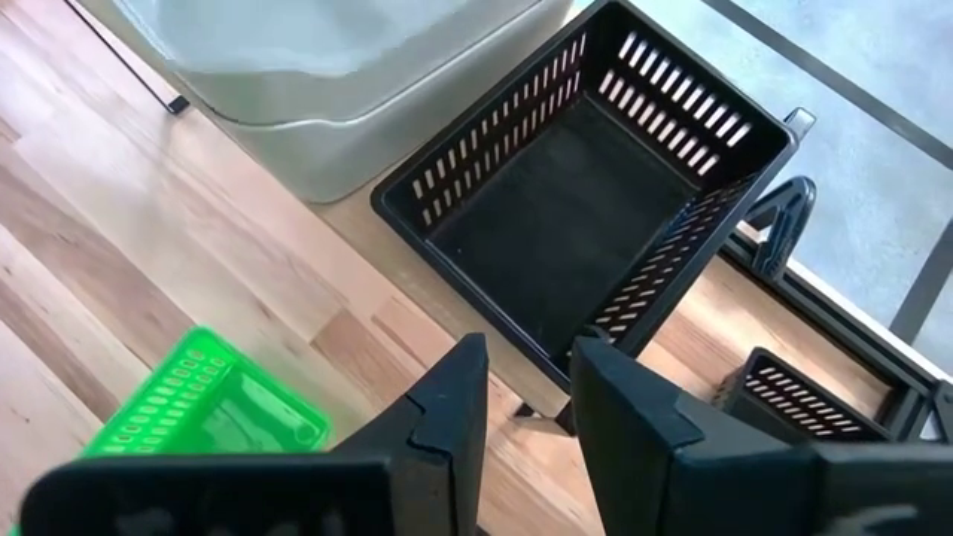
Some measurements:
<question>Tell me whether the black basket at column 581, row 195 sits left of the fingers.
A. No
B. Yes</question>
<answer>A</answer>
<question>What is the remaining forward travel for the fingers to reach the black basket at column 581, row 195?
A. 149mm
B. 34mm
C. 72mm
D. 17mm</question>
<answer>A</answer>
